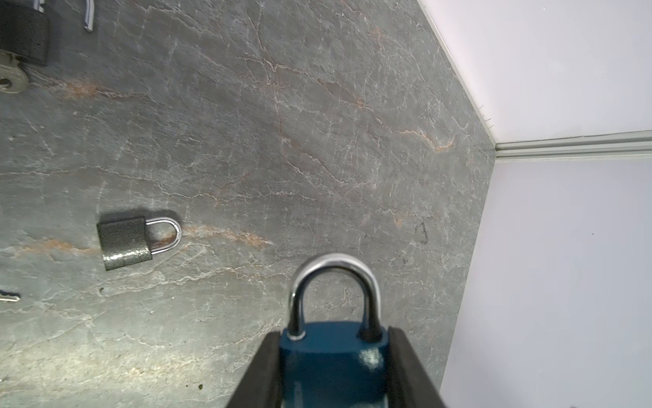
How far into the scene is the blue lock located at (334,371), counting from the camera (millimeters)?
78
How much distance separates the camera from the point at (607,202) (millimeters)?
521
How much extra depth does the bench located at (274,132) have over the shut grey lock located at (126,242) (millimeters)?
79
